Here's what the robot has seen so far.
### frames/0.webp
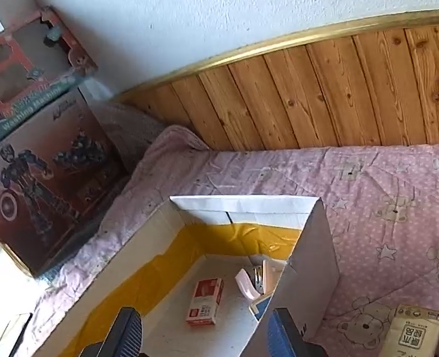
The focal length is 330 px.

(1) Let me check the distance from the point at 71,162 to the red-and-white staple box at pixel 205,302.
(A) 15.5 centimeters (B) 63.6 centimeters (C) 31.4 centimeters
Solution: (B) 63.6 centimeters
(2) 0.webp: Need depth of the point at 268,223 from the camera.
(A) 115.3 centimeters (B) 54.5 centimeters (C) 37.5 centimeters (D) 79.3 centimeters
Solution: (C) 37.5 centimeters
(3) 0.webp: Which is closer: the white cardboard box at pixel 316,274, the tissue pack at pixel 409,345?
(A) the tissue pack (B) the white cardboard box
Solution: (A) the tissue pack
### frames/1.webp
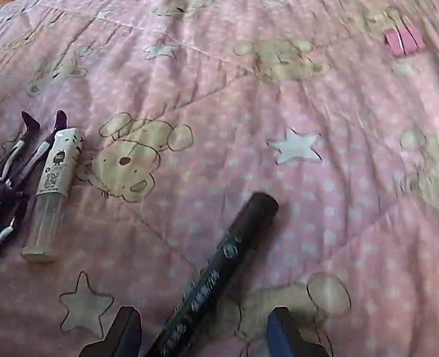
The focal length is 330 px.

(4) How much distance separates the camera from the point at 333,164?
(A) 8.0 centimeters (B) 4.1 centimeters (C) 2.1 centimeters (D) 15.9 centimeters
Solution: (D) 15.9 centimeters
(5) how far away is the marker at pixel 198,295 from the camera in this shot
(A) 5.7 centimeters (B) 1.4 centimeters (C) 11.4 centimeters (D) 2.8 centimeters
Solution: (C) 11.4 centimeters
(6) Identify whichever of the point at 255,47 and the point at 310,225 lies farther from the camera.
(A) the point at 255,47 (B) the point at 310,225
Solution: (A) the point at 255,47
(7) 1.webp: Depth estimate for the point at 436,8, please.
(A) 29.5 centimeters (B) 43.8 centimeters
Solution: (A) 29.5 centimeters
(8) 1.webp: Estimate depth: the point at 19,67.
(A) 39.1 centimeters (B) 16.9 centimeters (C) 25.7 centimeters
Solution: (C) 25.7 centimeters
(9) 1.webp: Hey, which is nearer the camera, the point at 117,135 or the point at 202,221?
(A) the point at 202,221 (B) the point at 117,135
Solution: (A) the point at 202,221
